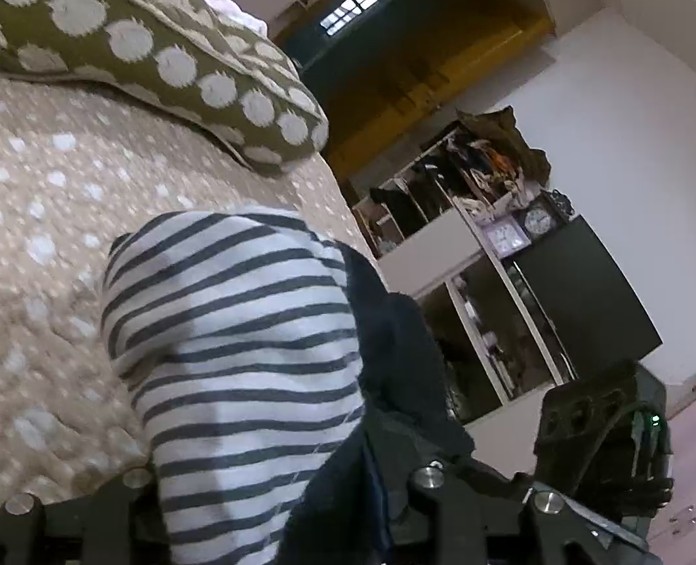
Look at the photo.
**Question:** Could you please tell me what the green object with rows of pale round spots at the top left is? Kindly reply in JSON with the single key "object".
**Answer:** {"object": "pillow"}

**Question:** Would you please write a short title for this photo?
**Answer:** Gripper at work in a bedroom

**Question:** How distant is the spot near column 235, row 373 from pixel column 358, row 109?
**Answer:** 3.03 m.

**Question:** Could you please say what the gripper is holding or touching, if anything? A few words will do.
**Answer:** A striped and dark cloth item

